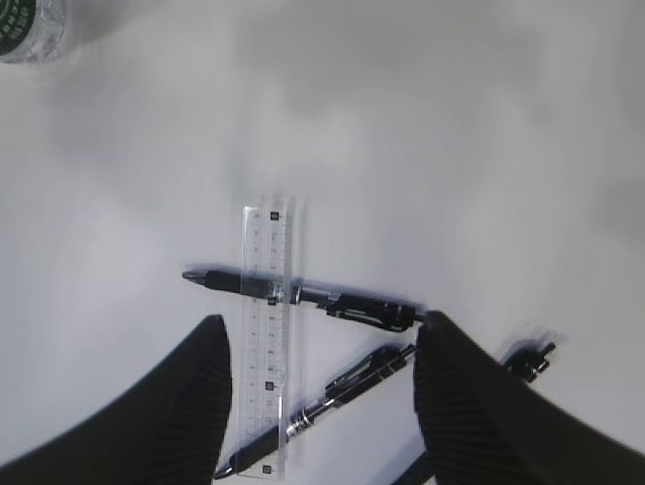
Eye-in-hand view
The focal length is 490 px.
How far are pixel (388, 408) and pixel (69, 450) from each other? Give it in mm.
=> roughly 246 millimeters
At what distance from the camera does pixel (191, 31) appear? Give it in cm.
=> roughly 29.5 centimeters
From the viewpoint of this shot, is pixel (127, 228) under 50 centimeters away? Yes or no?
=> yes
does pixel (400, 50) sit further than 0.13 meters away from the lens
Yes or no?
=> yes
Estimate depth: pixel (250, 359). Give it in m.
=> roughly 0.306 meters
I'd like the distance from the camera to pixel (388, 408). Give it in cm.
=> roughly 29.3 centimeters
